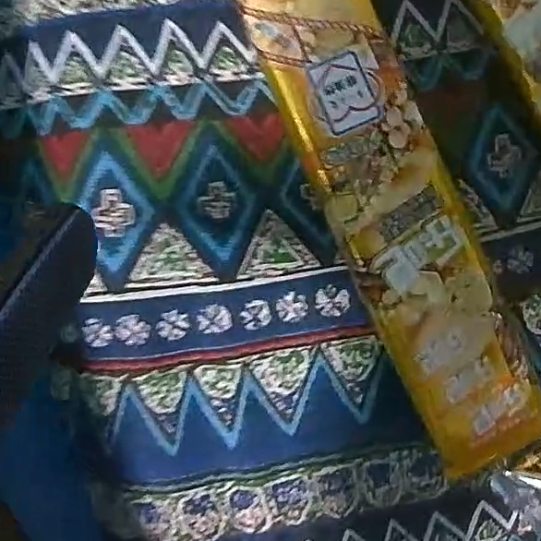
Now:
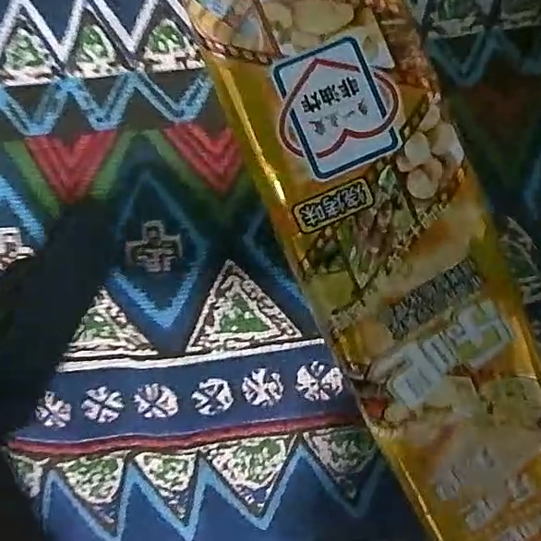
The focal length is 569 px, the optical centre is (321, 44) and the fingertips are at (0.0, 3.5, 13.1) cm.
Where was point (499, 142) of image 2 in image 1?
[451, 127]
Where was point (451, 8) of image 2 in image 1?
[414, 39]
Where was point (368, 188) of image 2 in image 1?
[364, 142]
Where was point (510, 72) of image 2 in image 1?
[455, 80]
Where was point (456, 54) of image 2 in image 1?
[418, 69]
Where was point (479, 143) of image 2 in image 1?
[437, 128]
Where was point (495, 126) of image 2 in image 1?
[448, 116]
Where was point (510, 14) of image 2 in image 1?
[454, 42]
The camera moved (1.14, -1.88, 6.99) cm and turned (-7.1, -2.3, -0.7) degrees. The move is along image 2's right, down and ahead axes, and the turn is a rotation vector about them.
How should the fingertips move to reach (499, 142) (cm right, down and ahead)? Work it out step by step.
In image 1: (451, 127)
Lens distortion: small
With the camera's turn undone = (451, 127) rotated by (7.1, 2.3, 0.7) degrees = (473, 58)
Parallax in y = 58 - 142 = -84 px
Pixels from centre = 58 - 44 = 14 px
Depth = (focal length × move down - pixels from centre × move ahead) / parallax = (569 × (-1.88) - 14 × 6.99) / (-84) = (-1069.72 - 97.86) / (-84) = -1167.58 / (-84) = 13.9 cm
Right of the camera ≈ 4.6 cm
Down from the camera ≈ 2.5 cm
Offset = (right, down, depth) - fingertips = (4.6, 2.5, 13.9) - (0.0, 3.5, 13.1) = (4.6, -1.0, 0.8) cm
Between the fingers? maybe
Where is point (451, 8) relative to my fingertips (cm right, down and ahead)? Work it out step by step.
In image 1: (414, 39)
Lens distortion: small
With the camera's turn undone = (414, 39) rotated by (7.1, 2.3, 0.7) degrees = (439, -31)
Parallax in y = -31 - 8 = -39 px
Pixels from centre = -31 - 44 = -75 px
Depth = (focal length × move down - pixels from centre × move ahead) / parallax = (569 × (-1.88) - (-75) × 6.99) / (-39) = (-1069.72 - (-524.25)) / (-39) = -545.47 / (-39) = 14.0 cm
Right of the camera = (x - centre x) × depth / focal length = (451 - 321) × 14.0 / 569 = 3.2 cm
Down from the camera = (y - centre y) × depth / focal length = (8 - 44) × 14.0 / 569 = -0.9 cm
Offset = (right, down, depth) - fingertips = (3.2, -0.9, 14.0) - (0.0, 3.5, 13.1) = (3.2, -4.4, 0.9) cm
Between the fingers? no
